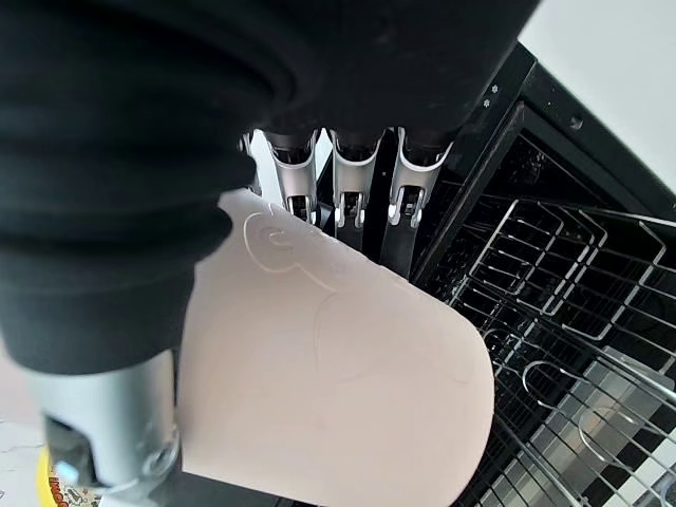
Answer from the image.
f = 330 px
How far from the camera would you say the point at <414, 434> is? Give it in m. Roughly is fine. 0.12
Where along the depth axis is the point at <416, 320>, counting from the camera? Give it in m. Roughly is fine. 0.12
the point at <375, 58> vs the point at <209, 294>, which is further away point at <209, 294>
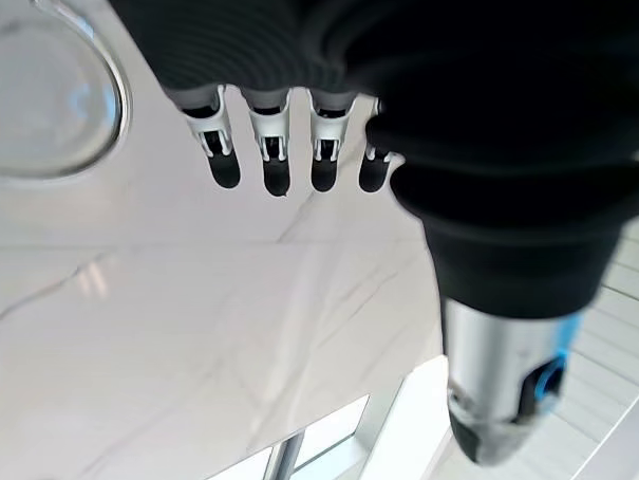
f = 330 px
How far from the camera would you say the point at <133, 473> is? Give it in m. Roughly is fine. 0.76
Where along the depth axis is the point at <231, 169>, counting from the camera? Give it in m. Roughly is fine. 0.18
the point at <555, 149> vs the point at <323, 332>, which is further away point at <323, 332>
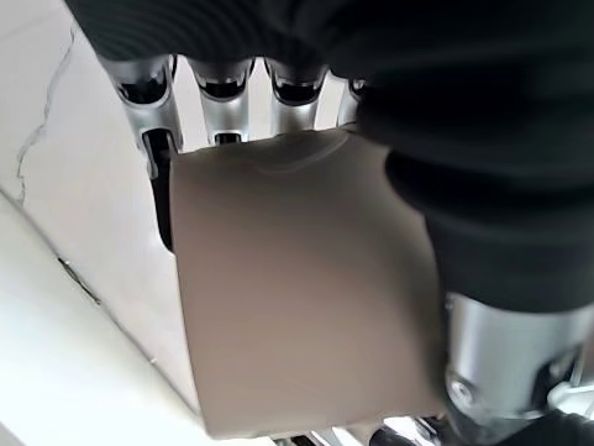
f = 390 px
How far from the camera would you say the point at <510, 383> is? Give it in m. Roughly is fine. 0.08
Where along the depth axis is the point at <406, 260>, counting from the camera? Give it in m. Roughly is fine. 0.09
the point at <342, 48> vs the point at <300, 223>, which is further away point at <300, 223>
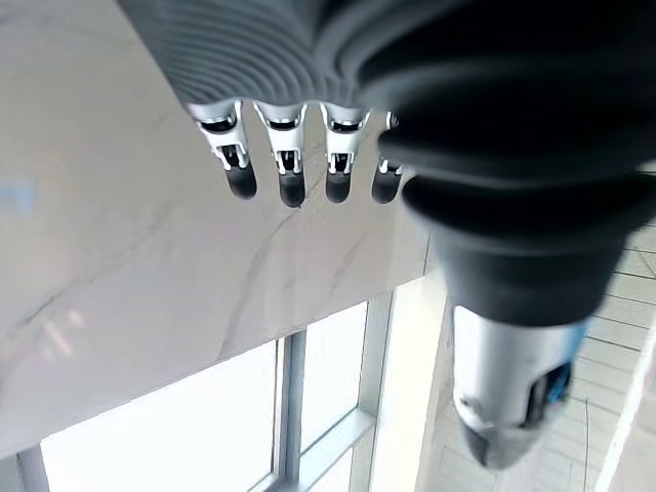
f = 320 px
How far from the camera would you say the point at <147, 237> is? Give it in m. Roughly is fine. 0.74
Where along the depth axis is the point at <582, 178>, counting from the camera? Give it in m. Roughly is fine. 0.04
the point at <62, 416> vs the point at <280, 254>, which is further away point at <280, 254>
